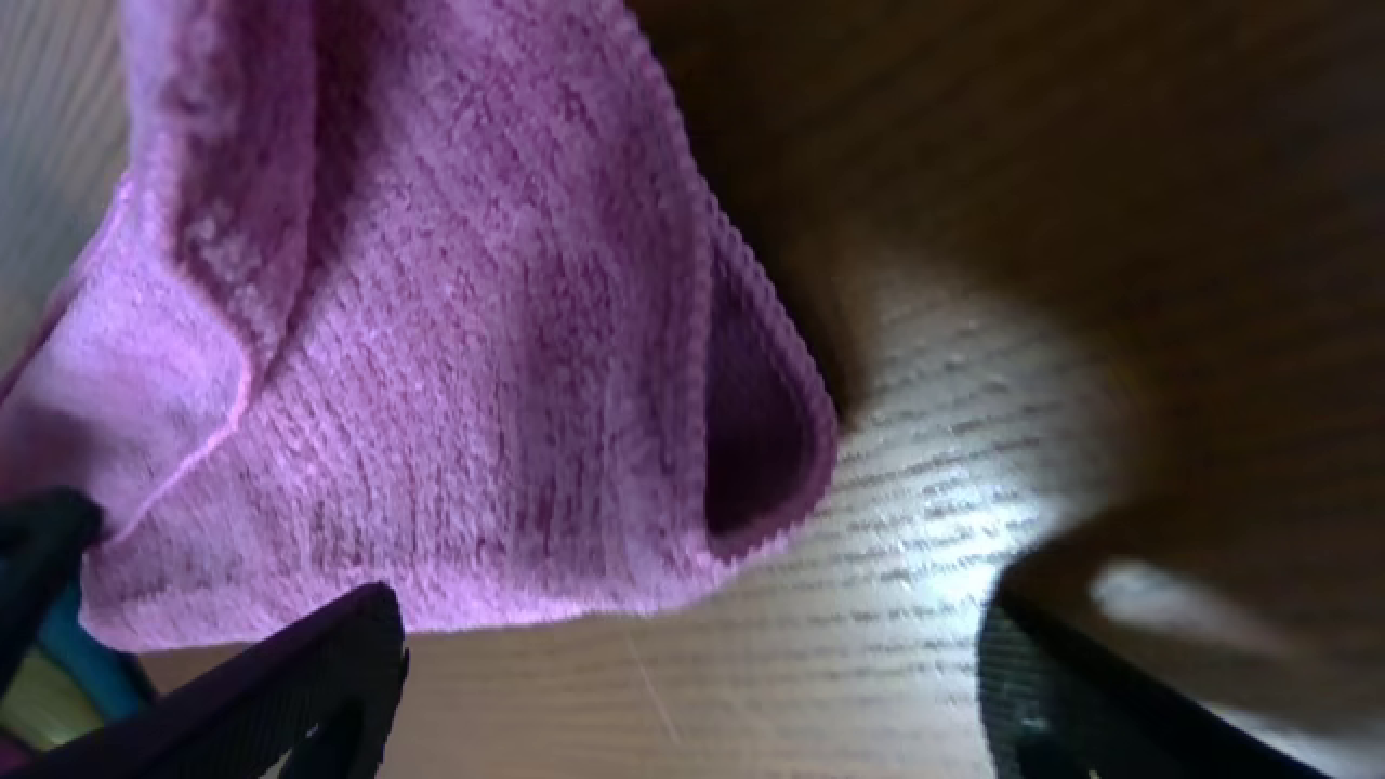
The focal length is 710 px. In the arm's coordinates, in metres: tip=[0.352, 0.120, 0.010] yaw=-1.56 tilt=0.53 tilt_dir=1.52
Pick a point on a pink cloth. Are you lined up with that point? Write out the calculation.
Pink cloth: at (416, 364)
Spot straight below the gripper: (762, 551)
Error right in the image ≈ -0.065 m
Error up in the image ≈ 0.024 m
Image right, in the arm's axes = (cos(yaw), sin(yaw)) = (cos(-1.56), sin(-1.56)) = (0.011, -1.000)
Image up, in the arm's axes = (-sin(yaw), cos(yaw)) = (1.000, 0.011)
Move = error right · image right + error up · image up = -0.065 · (0.011, -1.000) + 0.024 · (1.000, 0.011) = (0.023, 0.065) m
New position = tip + move = (0.352, 0.120) + (0.023, 0.065) = (0.375, 0.185) m
Length of the move = √(0.023² + 0.065²) = 0.069 m
Lined up (within 0.02 m)? 0.069 ≥ 0.02, so no
